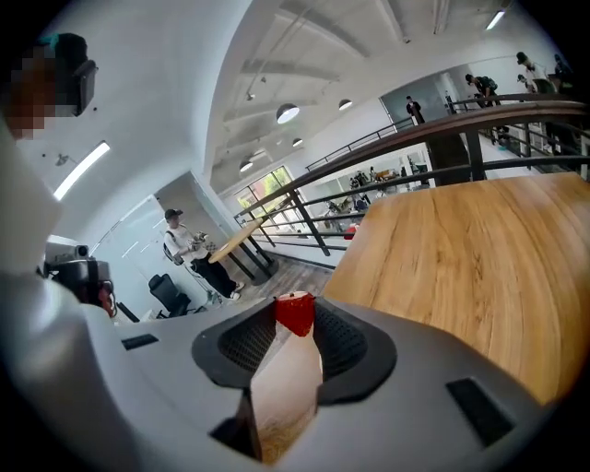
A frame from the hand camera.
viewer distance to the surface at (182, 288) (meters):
1.97
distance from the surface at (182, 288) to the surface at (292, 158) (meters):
6.45
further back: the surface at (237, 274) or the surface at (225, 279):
surface at (237, 274)
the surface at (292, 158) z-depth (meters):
6.18
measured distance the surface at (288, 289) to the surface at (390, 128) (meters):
5.25
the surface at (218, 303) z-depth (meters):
2.06
